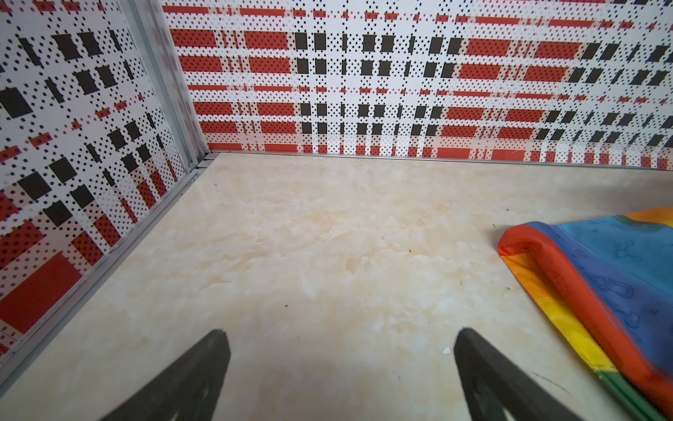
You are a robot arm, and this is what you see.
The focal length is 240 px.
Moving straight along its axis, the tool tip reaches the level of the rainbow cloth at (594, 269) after 12.1 cm.
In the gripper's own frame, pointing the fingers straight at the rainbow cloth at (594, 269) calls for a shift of 25.9 cm right and 6.9 cm down.
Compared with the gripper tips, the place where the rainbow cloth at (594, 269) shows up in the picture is higher.
